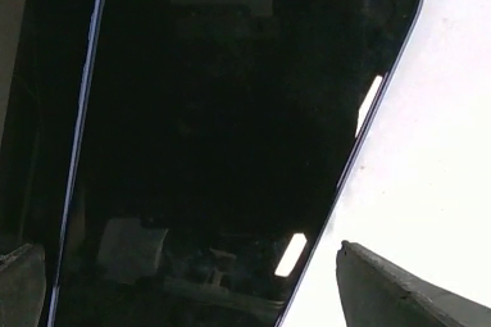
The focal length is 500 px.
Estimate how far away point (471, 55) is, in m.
0.135
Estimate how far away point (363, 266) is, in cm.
12.4
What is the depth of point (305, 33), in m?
0.122
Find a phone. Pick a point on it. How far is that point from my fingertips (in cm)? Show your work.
Where the fingertips would meet: at (185, 250), depth ≈ 14.9 cm
Phone: at (248, 27), depth ≈ 12.1 cm
Forward = object depth − fingertip depth = 12.1 − 14.9 = -2.8 cm
Right of the fingertips ≈ 1.5 cm
Down from the fingertips ≈ -5.7 cm
Straight-line distance = √(forward² + right² + down²) = √((-2.8)² + 1.5² + (-5.7)²) = 6.5 cm
